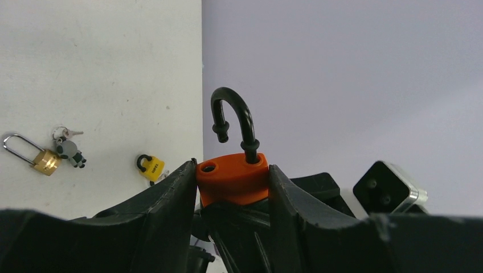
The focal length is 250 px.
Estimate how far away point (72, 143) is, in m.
0.364
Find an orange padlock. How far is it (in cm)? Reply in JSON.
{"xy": [232, 174], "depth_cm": 13.4}
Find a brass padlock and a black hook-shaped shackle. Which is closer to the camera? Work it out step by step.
Brass padlock: pixel (45, 162), depth ≈ 33.4 cm
Black hook-shaped shackle: pixel (224, 94), depth ≈ 13.5 cm
Depths: 13.5 < 33.4
Closer: black hook-shaped shackle
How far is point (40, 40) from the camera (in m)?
0.325
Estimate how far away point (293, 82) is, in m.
0.728
